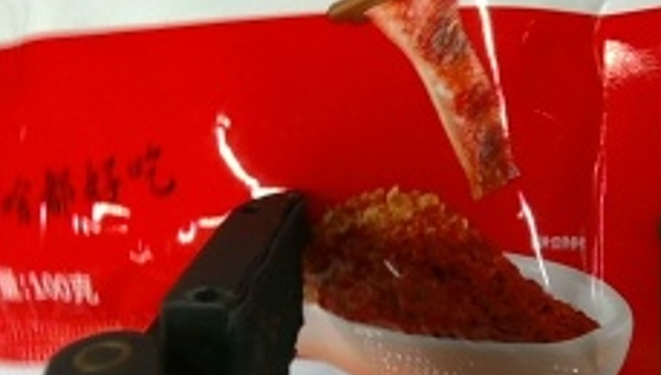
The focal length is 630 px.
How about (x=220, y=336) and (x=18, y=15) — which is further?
(x=18, y=15)

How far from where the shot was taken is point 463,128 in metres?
0.085

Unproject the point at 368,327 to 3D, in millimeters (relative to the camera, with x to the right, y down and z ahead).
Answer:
(6, 20, 90)

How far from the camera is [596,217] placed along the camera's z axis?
0.080 meters

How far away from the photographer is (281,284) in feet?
0.271

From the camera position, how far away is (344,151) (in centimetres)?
9.1

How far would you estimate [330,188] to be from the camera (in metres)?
0.093

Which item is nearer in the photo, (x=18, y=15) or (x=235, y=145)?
(x=235, y=145)

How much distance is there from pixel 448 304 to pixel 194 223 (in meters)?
0.041

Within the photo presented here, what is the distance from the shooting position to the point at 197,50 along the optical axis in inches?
3.94

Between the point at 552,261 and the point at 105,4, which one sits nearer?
the point at 552,261

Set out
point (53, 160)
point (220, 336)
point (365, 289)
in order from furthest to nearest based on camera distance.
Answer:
1. point (53, 160)
2. point (365, 289)
3. point (220, 336)

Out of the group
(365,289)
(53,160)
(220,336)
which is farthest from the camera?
(53,160)

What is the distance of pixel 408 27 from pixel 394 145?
0.017 m

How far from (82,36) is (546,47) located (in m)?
0.076

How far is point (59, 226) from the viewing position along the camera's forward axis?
0.108 m

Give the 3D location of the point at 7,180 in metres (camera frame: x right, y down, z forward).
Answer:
(-0.056, -0.001, 0.116)

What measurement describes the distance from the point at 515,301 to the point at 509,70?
31 millimetres

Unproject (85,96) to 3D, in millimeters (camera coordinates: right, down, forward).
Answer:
(-39, -15, 107)

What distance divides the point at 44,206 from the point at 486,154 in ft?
0.241

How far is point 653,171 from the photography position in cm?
7.9

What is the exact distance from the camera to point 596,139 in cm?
8.0
